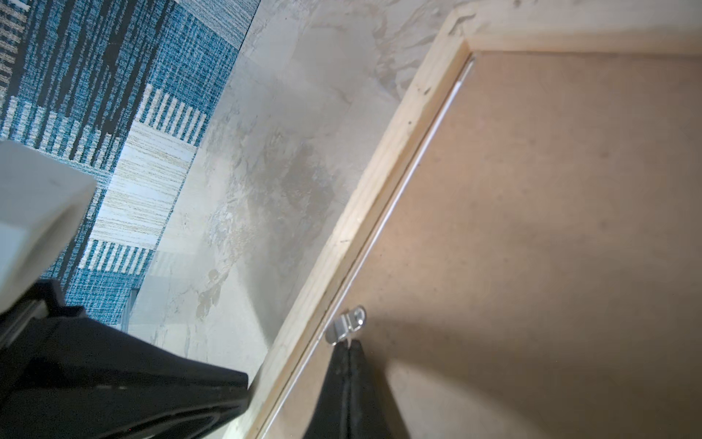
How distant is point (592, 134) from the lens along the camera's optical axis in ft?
0.219

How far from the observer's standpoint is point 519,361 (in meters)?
0.066

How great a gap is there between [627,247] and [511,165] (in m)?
0.033

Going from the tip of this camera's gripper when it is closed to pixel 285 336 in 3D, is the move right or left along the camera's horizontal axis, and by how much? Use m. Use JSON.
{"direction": "left", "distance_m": 0.030}

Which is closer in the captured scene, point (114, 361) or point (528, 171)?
point (528, 171)

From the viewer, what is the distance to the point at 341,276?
114mm

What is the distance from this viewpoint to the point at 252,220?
22.5 cm

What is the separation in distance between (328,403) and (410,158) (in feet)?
0.281

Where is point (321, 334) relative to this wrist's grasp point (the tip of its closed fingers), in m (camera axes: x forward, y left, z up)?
(0.023, 0.011, -0.002)

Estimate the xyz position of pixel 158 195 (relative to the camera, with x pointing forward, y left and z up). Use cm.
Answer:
(54.4, 41.5, 4.3)

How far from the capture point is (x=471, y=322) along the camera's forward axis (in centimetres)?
7.7

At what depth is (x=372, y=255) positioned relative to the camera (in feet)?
0.357

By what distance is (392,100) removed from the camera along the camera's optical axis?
14.0cm

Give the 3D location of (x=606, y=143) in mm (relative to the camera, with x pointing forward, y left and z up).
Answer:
(65, -68, 18)

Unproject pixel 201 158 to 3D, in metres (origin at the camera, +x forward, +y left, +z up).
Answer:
(0.434, 0.256, 0.095)

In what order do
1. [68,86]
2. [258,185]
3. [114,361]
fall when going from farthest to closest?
1. [68,86]
2. [258,185]
3. [114,361]

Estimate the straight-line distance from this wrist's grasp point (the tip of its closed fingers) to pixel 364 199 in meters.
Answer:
0.060

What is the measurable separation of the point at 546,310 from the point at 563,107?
5.5cm

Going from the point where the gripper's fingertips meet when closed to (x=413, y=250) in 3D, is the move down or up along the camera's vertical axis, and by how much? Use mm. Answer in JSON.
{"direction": "up", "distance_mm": 38}

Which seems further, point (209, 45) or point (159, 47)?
point (209, 45)

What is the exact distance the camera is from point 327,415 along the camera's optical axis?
62mm

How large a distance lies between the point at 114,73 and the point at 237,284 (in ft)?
1.563

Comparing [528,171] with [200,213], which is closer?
[528,171]

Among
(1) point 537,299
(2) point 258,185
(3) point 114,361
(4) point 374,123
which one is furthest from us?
(2) point 258,185

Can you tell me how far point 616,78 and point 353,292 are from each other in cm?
10.6

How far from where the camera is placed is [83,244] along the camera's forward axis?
0.511m
